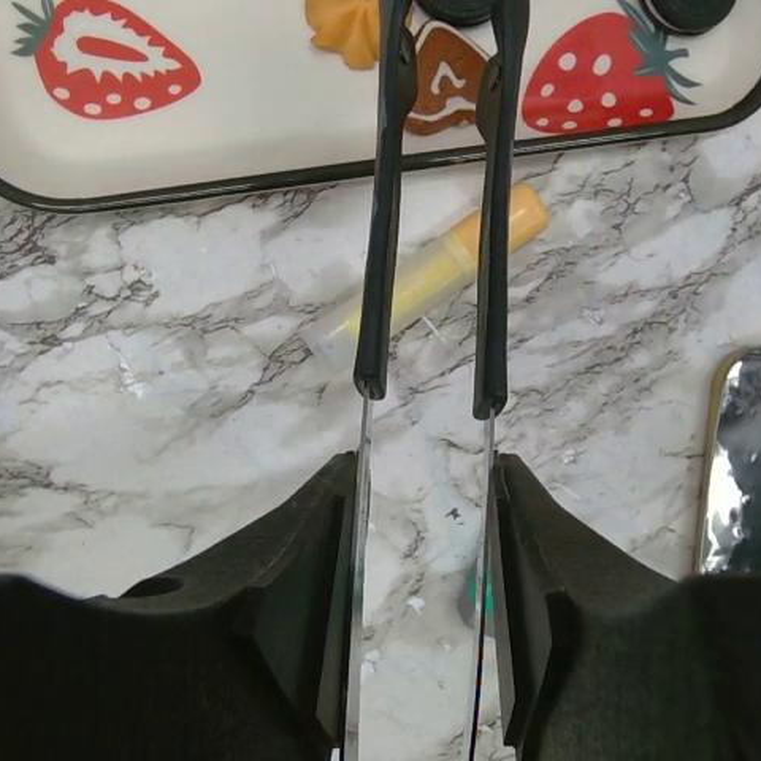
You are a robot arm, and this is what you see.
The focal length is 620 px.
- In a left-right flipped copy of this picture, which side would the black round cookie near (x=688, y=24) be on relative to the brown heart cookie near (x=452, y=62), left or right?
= left
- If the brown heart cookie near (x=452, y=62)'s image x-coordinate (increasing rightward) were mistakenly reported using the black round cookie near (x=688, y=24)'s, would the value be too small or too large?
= too large
